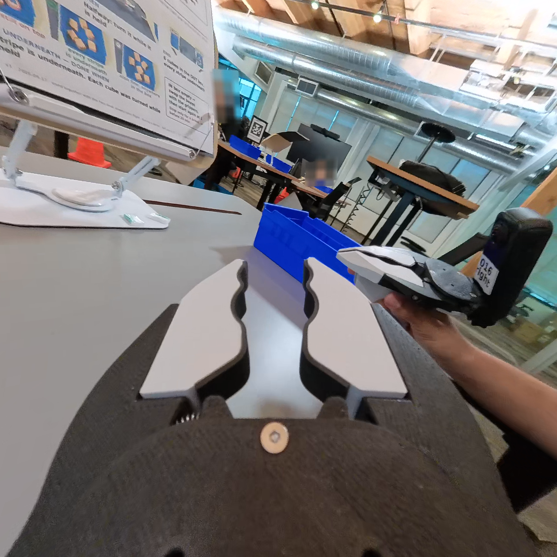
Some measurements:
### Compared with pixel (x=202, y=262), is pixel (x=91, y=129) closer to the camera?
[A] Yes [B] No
A

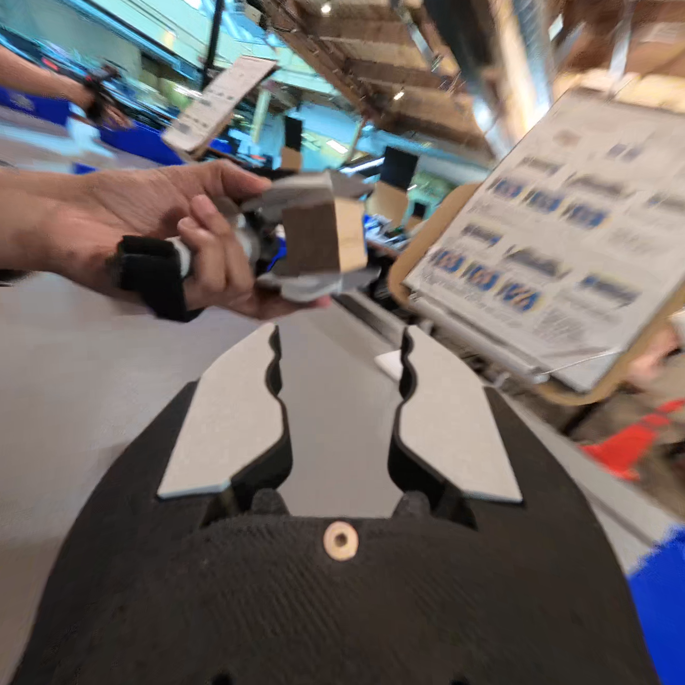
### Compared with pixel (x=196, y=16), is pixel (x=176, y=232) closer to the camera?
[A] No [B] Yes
B

